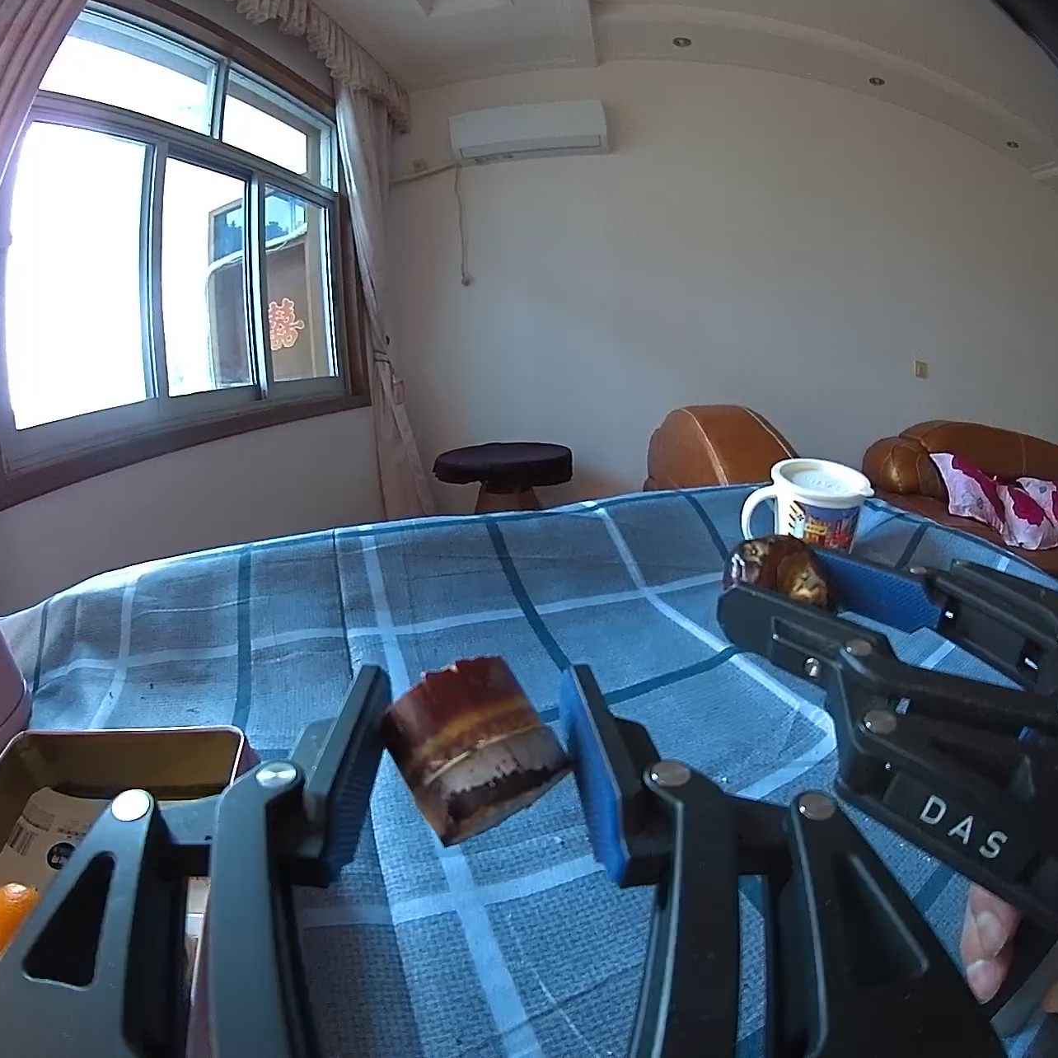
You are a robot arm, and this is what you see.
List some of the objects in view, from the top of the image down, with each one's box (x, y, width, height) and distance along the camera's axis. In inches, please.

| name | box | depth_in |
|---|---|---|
| pink curtain | [336, 81, 98, 438] | 66.2 |
| white air conditioner | [450, 100, 159, 63] | 70.5 |
| brown leather sofa | [644, 405, 152, 85] | 50.3 |
| round dark stool | [433, 442, 140, 71] | 80.3 |
| white cup | [742, 458, 131, 93] | 13.6 |

